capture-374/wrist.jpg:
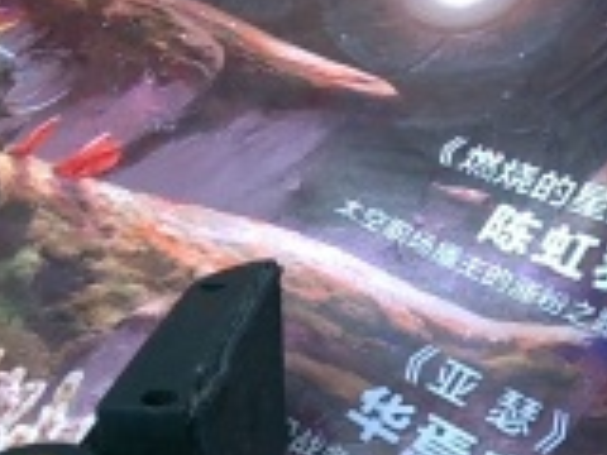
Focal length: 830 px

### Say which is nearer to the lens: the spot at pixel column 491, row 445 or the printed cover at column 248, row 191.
spot at pixel column 491, row 445

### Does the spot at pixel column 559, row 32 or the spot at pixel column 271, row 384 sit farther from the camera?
spot at pixel column 559, row 32

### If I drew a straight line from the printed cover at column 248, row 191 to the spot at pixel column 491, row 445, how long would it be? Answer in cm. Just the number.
5.5

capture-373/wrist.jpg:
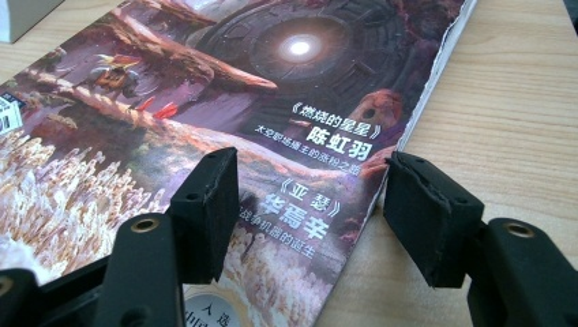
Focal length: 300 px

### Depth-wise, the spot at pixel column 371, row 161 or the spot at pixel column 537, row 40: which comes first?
spot at pixel column 371, row 161

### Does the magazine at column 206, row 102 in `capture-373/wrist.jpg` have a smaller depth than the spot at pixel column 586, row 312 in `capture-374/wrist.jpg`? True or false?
False

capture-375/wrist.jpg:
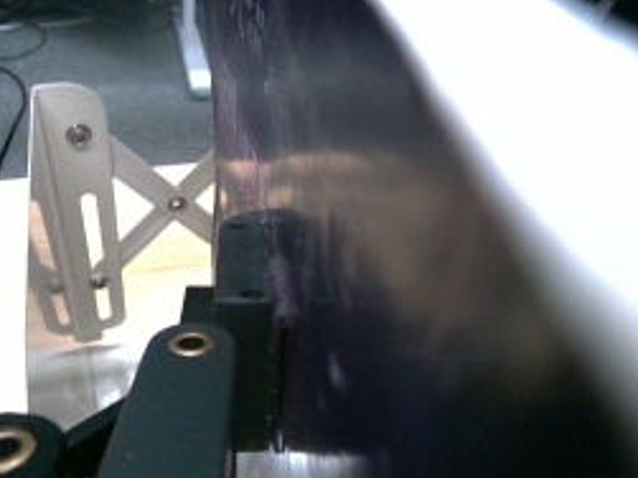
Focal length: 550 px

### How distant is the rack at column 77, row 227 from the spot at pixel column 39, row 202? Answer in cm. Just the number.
3.4

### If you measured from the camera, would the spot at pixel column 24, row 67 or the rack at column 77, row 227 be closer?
rack at column 77, row 227

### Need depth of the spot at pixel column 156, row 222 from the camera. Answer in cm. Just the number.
24.7

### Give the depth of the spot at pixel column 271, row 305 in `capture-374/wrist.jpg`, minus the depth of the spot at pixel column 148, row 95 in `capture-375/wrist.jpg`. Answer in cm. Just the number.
-137.7

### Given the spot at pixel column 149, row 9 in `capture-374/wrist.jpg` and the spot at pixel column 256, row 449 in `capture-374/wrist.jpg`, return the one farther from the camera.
spot at pixel column 149, row 9 in `capture-374/wrist.jpg`

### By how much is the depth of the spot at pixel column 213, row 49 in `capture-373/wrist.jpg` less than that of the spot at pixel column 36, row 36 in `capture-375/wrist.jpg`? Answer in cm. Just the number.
139.0

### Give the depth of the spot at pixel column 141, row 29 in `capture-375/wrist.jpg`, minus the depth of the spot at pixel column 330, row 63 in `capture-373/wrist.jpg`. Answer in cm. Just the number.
154.4

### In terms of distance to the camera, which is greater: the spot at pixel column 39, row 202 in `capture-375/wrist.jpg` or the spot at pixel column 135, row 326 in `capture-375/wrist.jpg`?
spot at pixel column 135, row 326 in `capture-375/wrist.jpg`

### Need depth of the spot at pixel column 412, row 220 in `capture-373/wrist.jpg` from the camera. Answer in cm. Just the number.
8.3

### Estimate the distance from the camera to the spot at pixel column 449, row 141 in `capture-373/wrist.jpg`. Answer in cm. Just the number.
13.4

